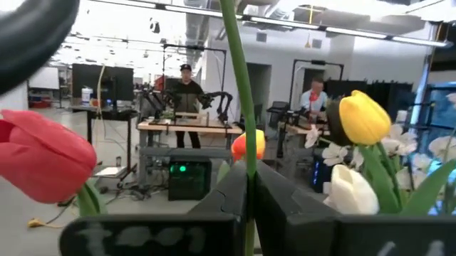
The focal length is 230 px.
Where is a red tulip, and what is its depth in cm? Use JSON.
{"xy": [48, 156], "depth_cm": 10.5}
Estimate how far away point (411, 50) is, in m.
4.190
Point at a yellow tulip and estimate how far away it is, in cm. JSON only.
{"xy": [365, 118], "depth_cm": 18.4}
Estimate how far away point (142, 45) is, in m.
3.904
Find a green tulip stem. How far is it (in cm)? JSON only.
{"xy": [390, 166], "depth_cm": 20.1}
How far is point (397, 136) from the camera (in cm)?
24.9
